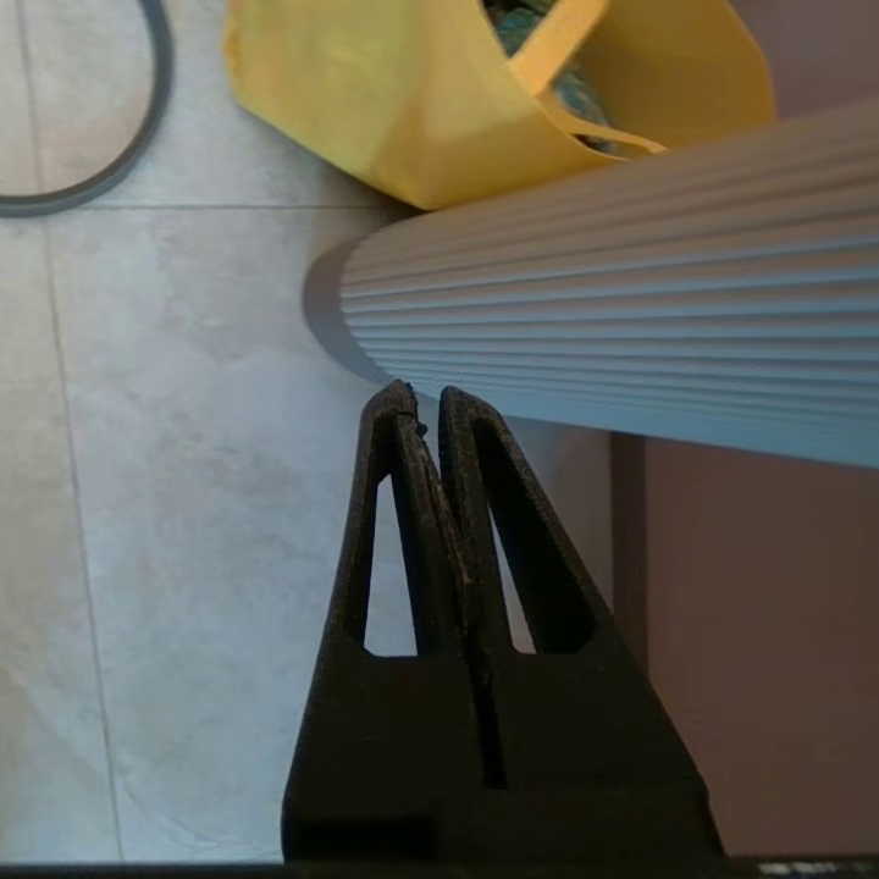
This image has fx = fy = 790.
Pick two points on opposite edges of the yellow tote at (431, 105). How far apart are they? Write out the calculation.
True size ≈ 39.8 cm
Edge pixels: (242, 105), (774, 105)
Apparent size = 774 - 242 = 532 px
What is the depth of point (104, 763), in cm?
68.9
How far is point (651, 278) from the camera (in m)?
0.34
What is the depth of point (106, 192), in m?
0.64
